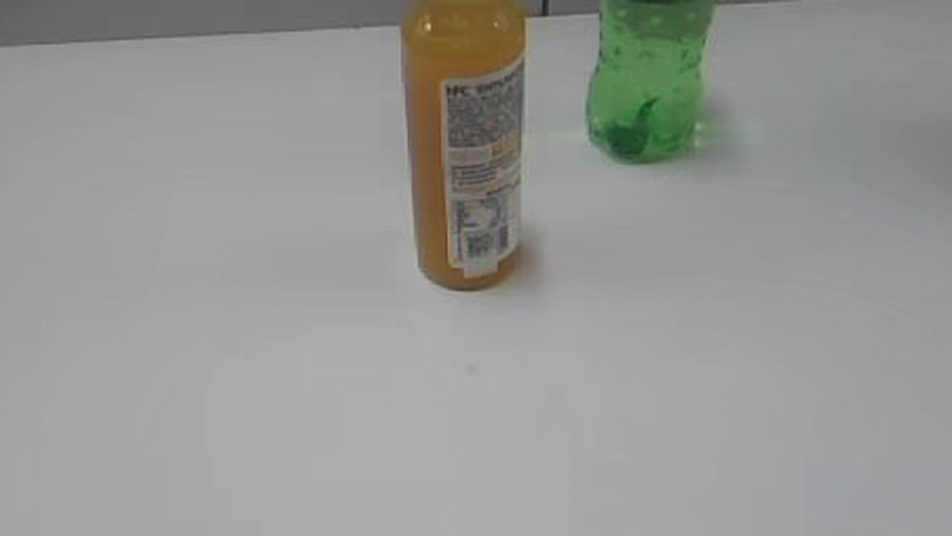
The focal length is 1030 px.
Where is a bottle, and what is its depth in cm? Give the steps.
Position in the image: (463, 34)
Endpoints: (406, 101), (522, 101)
Apparent size = 522 - 406 = 116 px
Physical size ≈ 4.9 cm
Distance from the camera = focal length * physical size / apparent size = 1030 * 4.9 / 116 = 43.5 cm
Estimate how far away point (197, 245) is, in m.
0.53
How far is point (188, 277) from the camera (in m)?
0.51
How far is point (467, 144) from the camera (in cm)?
44.0
